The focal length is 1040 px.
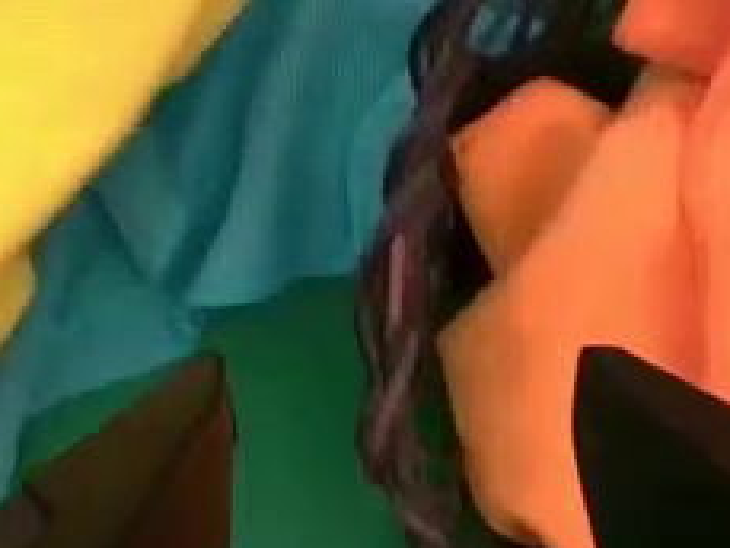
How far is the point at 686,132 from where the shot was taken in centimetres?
24.5

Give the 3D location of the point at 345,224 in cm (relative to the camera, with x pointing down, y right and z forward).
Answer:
(-1.4, -0.6, 29.4)

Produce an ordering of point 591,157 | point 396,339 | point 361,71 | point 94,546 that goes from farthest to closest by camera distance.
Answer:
point 361,71 > point 591,157 > point 396,339 > point 94,546

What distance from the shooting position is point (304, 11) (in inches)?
11.06

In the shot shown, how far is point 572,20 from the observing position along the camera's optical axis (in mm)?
282

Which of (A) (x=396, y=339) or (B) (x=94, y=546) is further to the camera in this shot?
(A) (x=396, y=339)

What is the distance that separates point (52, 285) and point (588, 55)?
0.16 metres

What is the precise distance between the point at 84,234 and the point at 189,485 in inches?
8.44

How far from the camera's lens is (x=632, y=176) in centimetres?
23.8

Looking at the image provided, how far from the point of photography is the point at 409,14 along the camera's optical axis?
288mm

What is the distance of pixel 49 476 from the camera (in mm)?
76

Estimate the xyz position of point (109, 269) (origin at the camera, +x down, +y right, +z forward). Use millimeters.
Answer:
(-2, -72, 290)

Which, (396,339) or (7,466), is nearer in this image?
(396,339)

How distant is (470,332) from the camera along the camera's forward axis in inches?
10.07

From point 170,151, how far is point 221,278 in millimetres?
37

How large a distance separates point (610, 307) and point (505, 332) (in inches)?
1.01

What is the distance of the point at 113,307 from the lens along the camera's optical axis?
29.2 centimetres

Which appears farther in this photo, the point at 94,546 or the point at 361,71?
the point at 361,71

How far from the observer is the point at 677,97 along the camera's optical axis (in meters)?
0.26

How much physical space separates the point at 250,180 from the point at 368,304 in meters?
0.08

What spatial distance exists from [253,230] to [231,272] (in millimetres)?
13

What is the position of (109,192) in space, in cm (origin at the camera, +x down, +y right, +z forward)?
(-2.2, -6.9, 27.5)

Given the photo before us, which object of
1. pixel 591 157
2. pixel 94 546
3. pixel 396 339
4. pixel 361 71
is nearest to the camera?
pixel 94 546
